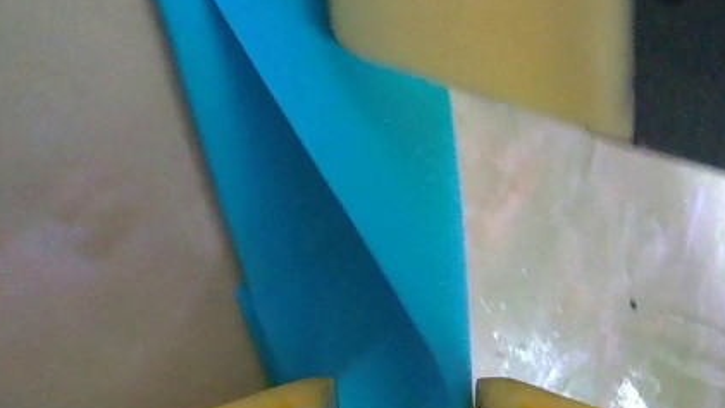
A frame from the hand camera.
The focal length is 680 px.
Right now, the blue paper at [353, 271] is 0.016 m from the gripper tips.
